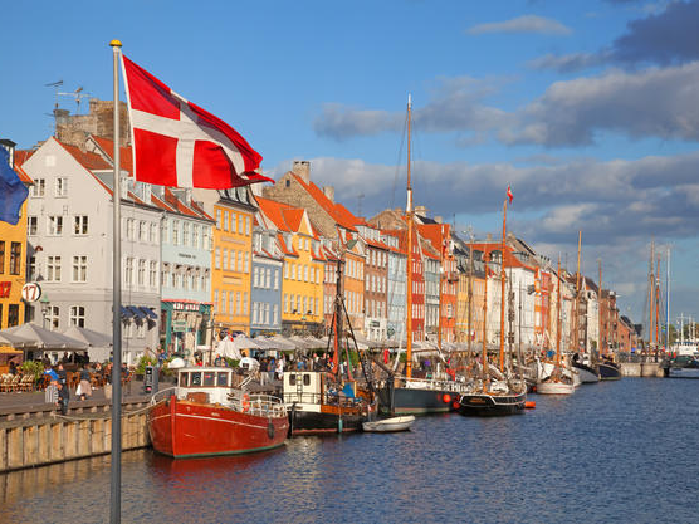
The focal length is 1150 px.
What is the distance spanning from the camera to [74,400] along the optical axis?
48.3m

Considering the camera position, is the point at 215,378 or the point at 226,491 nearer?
the point at 226,491

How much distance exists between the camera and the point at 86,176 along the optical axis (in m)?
74.8

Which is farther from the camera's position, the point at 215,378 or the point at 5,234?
the point at 5,234

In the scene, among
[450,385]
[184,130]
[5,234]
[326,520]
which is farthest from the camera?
[450,385]

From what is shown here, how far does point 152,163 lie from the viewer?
18.4 metres

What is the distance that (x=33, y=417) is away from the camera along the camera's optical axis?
40125mm

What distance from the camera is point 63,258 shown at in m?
75.7

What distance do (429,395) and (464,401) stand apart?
8.13 feet

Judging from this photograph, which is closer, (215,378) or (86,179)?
(215,378)

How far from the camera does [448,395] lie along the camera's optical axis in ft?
246

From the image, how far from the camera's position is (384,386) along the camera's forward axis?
229 feet

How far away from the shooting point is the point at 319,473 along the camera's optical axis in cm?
4322

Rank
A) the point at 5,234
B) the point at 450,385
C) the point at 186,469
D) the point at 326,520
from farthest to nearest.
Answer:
the point at 450,385
the point at 5,234
the point at 186,469
the point at 326,520

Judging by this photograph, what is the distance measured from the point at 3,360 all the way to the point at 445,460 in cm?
2516

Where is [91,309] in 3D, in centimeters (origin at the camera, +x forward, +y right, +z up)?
(7463, -1674, -309)

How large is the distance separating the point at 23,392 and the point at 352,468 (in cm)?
1560

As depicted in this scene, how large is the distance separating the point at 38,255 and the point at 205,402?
115ft

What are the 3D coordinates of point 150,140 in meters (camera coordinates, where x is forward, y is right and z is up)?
(18.23, -3.15, 1.93)

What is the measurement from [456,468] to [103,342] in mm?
20263

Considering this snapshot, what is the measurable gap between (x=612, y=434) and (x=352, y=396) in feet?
53.2

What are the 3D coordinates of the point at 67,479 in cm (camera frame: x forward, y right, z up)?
(3712, -910, -701)

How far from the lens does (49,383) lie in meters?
47.9
